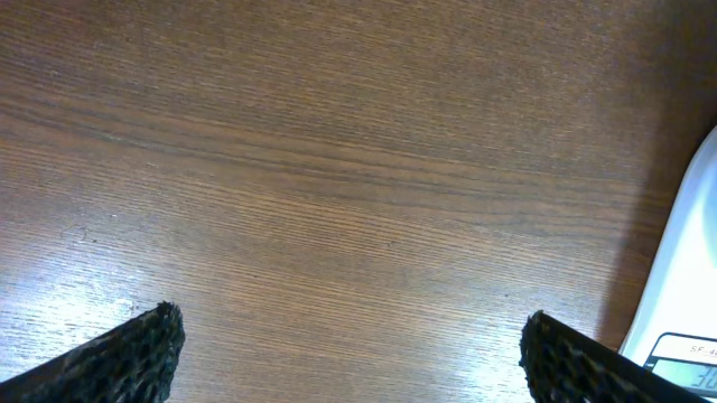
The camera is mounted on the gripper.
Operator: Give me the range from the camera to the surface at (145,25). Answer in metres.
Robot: The depth is 0.189 metres.
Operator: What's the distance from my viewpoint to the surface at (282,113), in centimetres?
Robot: It's about 20.0 centimetres away.
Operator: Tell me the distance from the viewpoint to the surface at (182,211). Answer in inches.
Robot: About 8.1 inches from the camera.
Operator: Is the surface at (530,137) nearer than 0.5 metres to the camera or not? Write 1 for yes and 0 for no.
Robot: 1
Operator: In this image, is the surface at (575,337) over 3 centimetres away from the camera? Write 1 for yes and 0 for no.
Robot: 1
